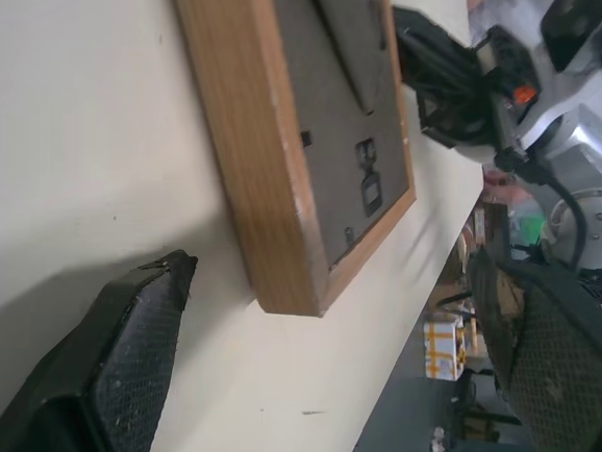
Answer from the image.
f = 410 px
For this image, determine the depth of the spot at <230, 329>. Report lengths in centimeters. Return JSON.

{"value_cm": 11.9}

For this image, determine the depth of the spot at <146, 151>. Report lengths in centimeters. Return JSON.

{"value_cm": 9.5}

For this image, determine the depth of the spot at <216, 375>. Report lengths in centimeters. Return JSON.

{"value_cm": 11.3}

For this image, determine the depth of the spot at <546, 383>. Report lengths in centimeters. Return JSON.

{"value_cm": 6.9}

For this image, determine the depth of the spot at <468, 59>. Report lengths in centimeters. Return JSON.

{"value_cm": 22.6}

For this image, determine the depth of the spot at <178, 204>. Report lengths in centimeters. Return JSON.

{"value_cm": 10.3}

